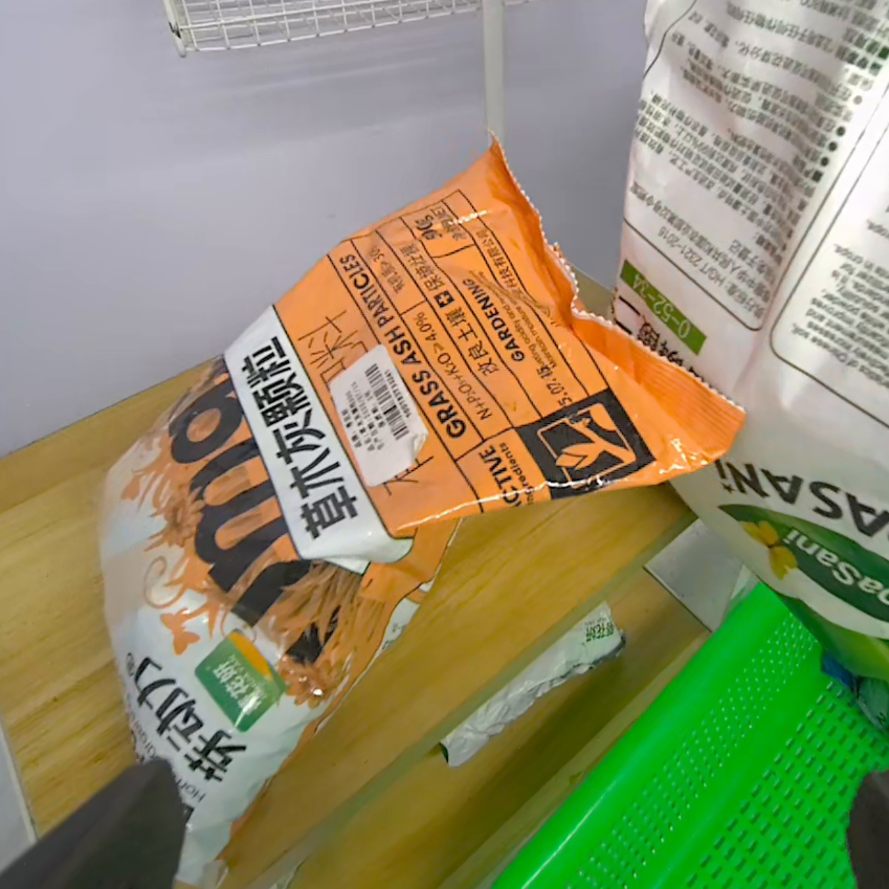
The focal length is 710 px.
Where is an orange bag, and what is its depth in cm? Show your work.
Position in the image: (427, 392)
Opposite edges: (124, 686), (580, 307)
Apparent span = √((580 - 124)² + (686 - 307)²) = 593 px
True span ≈ 15.6 cm
Distance = focal length × true span / apparent span = 710 × 15.6 / 593 = 18.7 cm
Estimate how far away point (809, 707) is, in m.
0.425
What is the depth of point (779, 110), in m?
0.181
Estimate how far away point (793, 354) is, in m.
0.192
